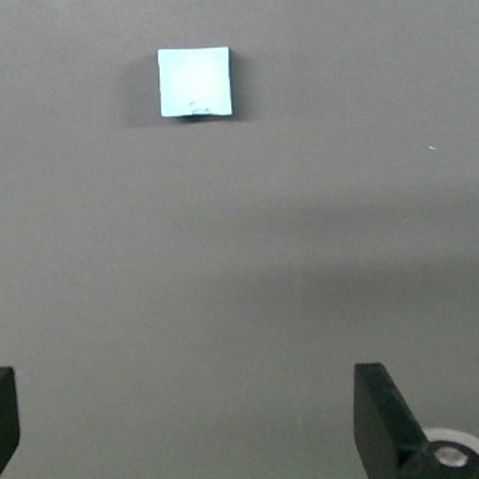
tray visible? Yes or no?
no
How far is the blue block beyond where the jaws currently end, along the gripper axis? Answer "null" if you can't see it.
13.9 in
